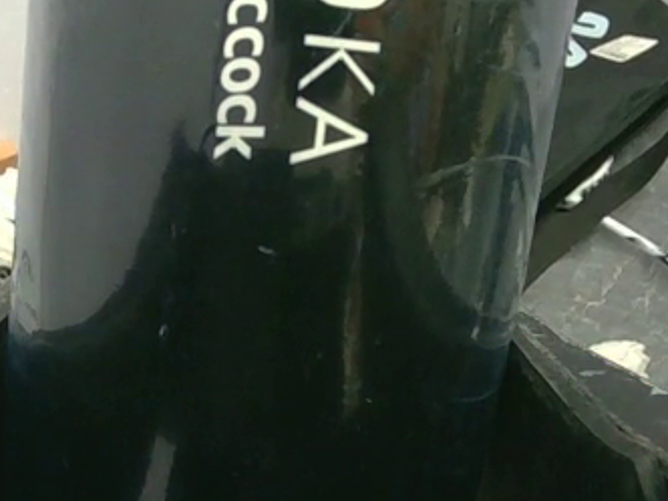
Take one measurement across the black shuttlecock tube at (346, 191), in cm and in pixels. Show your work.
Actual size: about 5.5 cm
Edge pixels: (22, 169), (534, 204)
Size in the image = sqrt((534 - 22)^2 + (204 - 169)^2) = 513 px
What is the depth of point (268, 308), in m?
0.083
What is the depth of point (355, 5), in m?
0.078
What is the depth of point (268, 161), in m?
0.081
